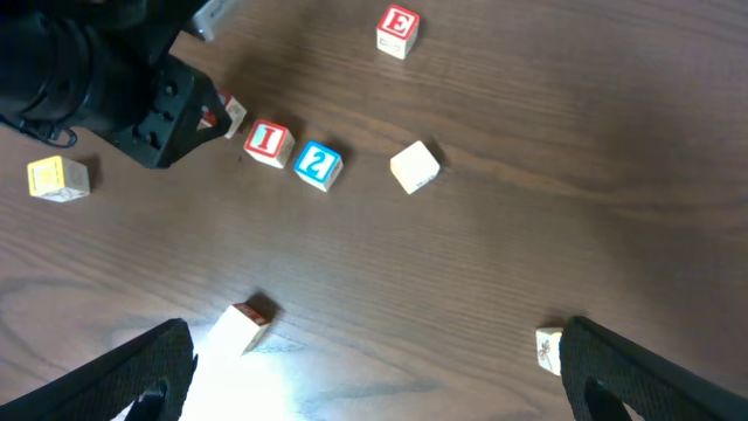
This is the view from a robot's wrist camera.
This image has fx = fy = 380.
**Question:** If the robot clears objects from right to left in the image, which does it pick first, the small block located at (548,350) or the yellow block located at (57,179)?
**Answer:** the small block

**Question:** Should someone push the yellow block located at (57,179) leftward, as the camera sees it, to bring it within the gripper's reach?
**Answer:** no

